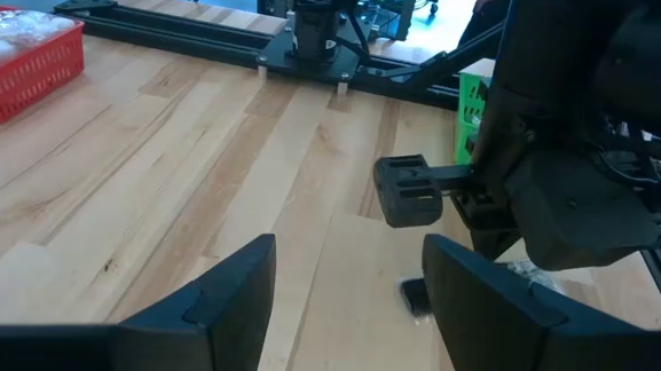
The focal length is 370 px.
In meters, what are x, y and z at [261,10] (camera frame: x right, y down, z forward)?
(-0.437, -1.108, 2.331)

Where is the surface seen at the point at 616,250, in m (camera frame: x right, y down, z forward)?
(0.131, 0.030, 0.171)

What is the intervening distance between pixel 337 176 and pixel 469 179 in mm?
150

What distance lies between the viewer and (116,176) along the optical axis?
0.332m

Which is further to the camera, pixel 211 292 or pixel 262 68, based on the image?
pixel 262 68

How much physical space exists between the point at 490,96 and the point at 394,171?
0.073 metres

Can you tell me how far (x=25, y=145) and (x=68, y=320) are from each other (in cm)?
20.8

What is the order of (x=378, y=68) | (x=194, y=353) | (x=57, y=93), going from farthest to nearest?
(x=378, y=68) → (x=57, y=93) → (x=194, y=353)

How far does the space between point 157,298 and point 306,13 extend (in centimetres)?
35.1

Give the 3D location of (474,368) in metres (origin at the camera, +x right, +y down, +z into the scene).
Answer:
(0.031, 0.039, 0.079)

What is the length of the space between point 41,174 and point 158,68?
0.704ft

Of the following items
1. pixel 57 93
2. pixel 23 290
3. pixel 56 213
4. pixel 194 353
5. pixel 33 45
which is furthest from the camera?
pixel 57 93

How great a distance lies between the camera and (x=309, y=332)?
0.250 metres

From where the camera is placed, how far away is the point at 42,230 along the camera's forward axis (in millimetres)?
281

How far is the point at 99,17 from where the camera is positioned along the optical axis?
54.3cm

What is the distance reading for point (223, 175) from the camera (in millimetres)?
349

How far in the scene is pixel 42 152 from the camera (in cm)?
34.3

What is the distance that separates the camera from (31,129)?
36.5 cm

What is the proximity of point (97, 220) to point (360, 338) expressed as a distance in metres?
0.226

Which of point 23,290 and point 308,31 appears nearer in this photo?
point 23,290

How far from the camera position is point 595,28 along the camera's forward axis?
0.505ft

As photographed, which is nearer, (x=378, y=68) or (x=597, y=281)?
(x=597, y=281)

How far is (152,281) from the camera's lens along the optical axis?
26.2 centimetres
